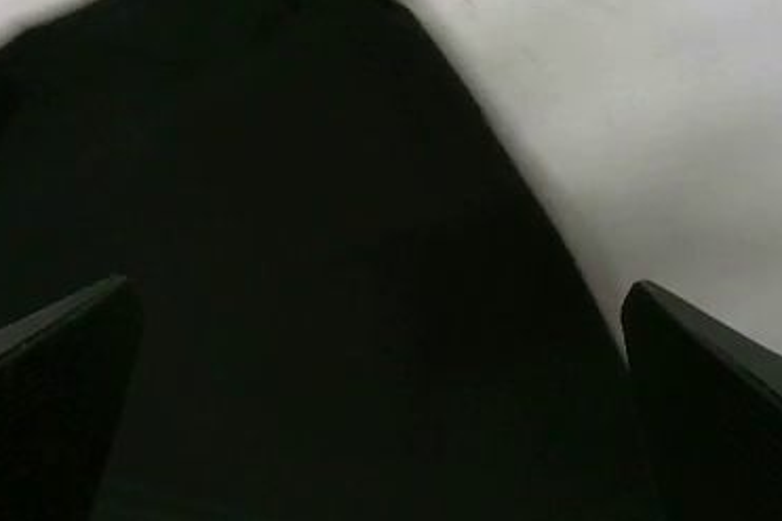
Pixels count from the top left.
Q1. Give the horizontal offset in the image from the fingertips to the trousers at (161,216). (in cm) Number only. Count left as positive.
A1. 8.0

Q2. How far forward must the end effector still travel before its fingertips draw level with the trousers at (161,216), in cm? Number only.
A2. 9.2

